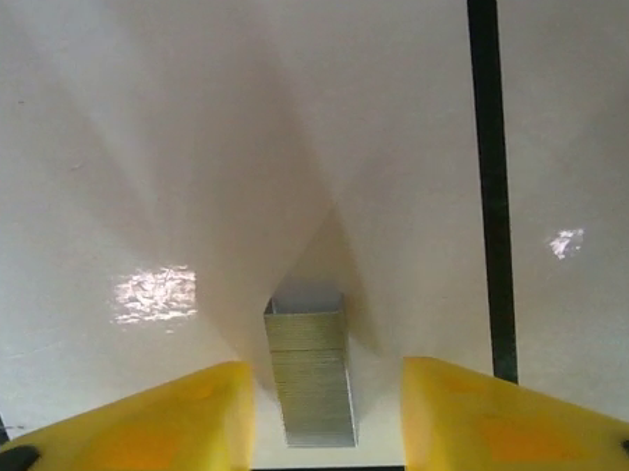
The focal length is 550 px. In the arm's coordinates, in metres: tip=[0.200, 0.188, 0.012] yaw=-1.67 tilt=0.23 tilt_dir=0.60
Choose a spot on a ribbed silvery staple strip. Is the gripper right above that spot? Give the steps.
Ribbed silvery staple strip: at (306, 329)
Spot straight below the gripper: (326, 385)
Gap right in the picture ≈ -0.003 m
Gap up in the picture ≈ 0.011 m
Picture right, in the arm's axes = (cos(yaw), sin(yaw)) = (cos(-1.67), sin(-1.67)) = (-0.099, -0.995)
Picture up, in the arm's axes = (-sin(yaw), cos(yaw)) = (0.995, -0.099)
Move = gap right × picture right + gap up × picture up = -0.003 × (-0.099, -0.995) + 0.011 × (0.995, -0.099) = (0.011, 0.002) m
Target = tip + move = (0.200, 0.188) + (0.011, 0.002) = (0.211, 0.190) m
Distance to move = √(0.011² + 0.002²) = 0.011 m
Lined up (within 0.02 m)? 0.011 < 0.02, so yes
